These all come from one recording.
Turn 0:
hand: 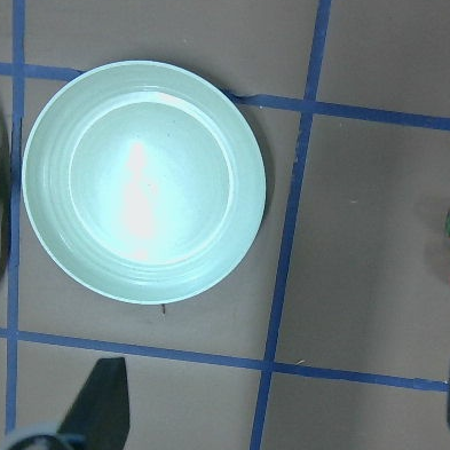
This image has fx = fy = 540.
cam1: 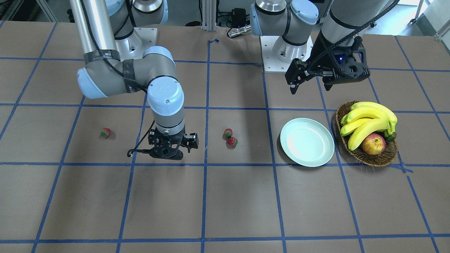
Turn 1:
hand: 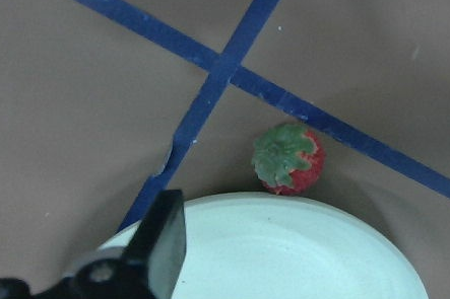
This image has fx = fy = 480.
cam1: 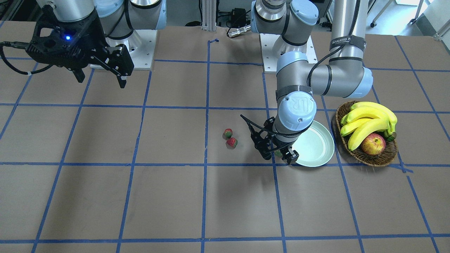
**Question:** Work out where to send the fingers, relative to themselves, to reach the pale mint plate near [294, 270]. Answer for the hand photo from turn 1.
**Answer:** 1.2 centimeters to the left; 7.7 centimeters down; 7.4 centimeters forward

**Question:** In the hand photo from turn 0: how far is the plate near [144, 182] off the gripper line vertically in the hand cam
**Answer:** 2.4 centimeters up

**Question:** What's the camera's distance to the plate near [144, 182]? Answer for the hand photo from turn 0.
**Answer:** 44.7 centimeters

